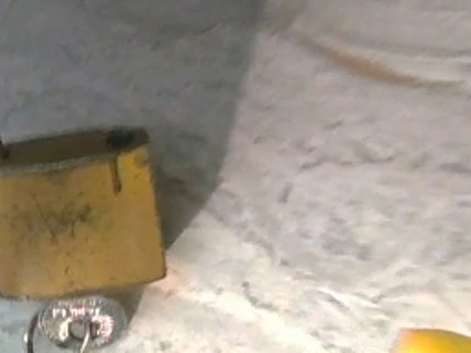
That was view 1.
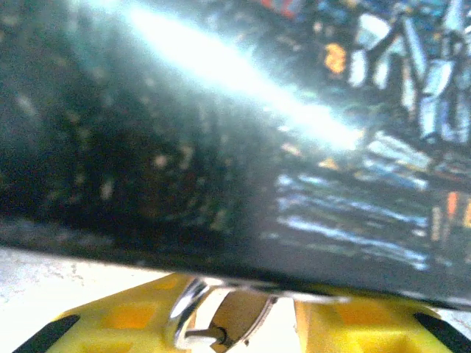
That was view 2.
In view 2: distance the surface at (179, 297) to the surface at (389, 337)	47 mm
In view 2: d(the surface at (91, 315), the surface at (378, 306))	65 mm
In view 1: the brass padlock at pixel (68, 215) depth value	113 mm
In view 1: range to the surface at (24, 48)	140 mm
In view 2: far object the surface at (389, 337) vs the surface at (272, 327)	the surface at (272, 327)
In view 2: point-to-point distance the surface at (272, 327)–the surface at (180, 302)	71 mm
